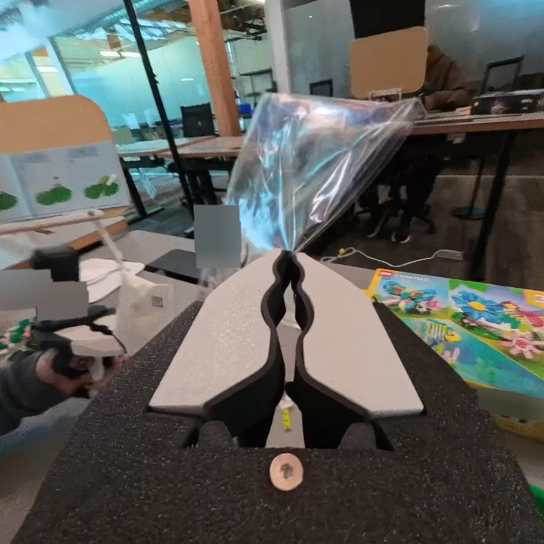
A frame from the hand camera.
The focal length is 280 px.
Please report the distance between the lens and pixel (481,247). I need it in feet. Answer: 5.6
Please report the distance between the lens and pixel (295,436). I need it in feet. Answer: 1.0
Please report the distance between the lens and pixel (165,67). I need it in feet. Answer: 15.0
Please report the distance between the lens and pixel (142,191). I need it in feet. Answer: 13.4
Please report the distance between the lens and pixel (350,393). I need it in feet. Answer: 0.2
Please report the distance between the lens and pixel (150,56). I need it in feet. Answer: 15.0
